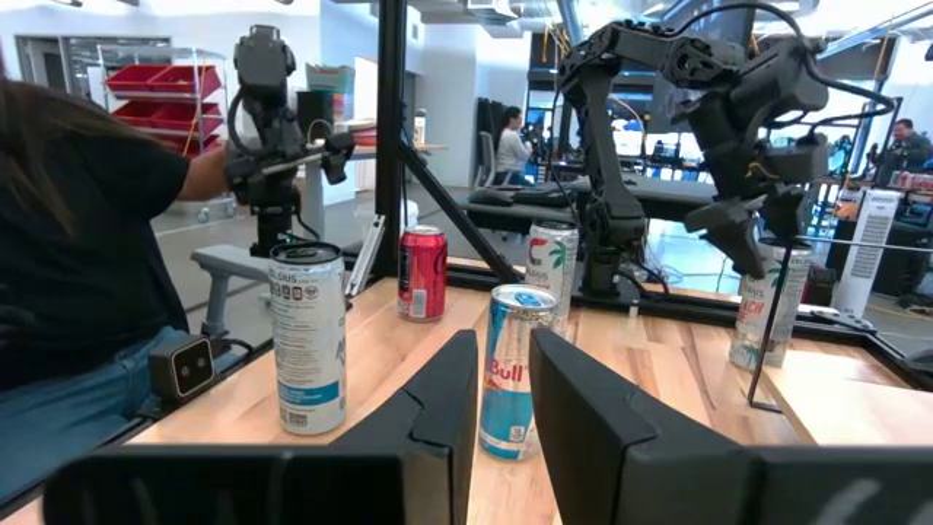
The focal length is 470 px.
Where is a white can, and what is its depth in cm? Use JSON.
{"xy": [548, 269], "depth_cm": 53.9}
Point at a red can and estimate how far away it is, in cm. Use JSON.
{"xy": [423, 253], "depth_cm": 59.8}
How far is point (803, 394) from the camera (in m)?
0.43
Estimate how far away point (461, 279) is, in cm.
78.2
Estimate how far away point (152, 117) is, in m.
3.54
